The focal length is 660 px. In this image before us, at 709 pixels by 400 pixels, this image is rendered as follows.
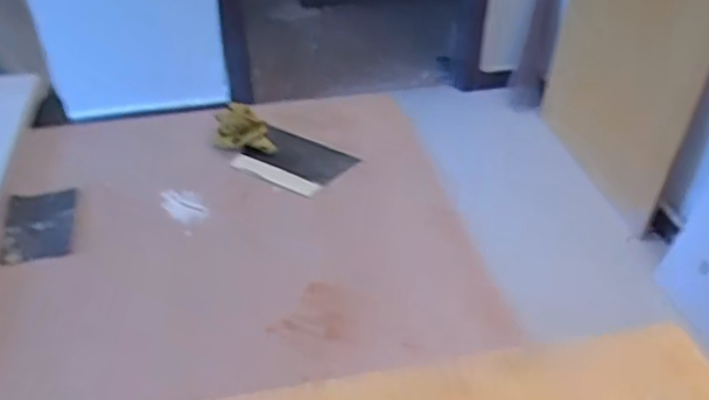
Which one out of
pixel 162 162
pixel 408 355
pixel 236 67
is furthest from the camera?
pixel 236 67

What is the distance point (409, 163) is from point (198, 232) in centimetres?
29.0

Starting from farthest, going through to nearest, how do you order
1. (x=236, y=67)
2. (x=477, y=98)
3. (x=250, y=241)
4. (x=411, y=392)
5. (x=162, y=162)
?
(x=477, y=98) > (x=236, y=67) > (x=162, y=162) > (x=250, y=241) > (x=411, y=392)

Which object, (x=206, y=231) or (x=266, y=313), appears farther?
(x=206, y=231)

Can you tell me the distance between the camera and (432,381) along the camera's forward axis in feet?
1.870

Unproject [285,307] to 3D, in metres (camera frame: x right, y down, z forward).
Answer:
(-0.069, 0.106, 0.654)

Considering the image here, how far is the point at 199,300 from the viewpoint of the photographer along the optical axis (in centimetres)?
65.3

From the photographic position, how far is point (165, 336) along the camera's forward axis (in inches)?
24.68

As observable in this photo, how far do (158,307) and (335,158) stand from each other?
30.5 cm

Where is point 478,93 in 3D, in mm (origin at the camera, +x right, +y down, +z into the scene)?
(509, -435, 2701)

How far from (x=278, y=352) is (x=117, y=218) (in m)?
0.263

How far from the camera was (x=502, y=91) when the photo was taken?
8.861ft

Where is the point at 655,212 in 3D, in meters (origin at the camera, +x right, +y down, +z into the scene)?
(0.876, 0.037, 1.910)

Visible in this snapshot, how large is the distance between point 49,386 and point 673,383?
55.4 cm

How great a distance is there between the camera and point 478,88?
8.763ft

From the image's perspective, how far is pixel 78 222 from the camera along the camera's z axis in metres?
0.742

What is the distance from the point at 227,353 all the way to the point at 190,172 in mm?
281

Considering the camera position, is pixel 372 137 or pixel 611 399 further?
pixel 372 137

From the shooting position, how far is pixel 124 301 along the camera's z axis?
25.86 inches

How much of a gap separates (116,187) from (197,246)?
0.164 metres

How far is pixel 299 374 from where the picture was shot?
610 mm

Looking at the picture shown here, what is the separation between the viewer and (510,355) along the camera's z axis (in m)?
0.587

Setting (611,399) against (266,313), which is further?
(266,313)
